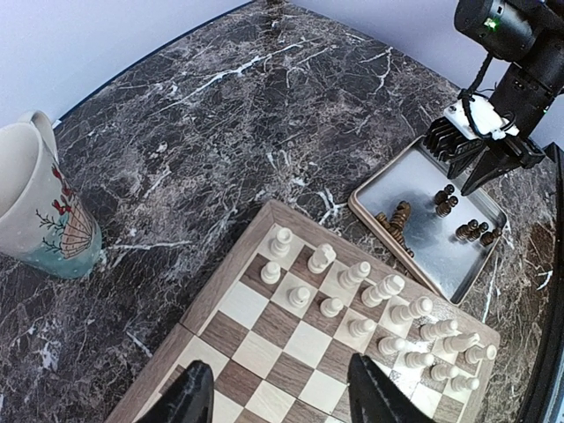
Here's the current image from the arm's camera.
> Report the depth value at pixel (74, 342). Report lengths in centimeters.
22.6 centimeters
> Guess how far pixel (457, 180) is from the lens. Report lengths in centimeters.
35.3 centimeters
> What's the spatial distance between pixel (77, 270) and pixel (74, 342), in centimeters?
7.0 centimeters
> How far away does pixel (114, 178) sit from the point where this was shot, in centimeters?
31.0 centimeters
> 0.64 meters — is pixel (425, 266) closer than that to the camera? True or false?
True
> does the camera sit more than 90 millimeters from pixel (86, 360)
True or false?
True
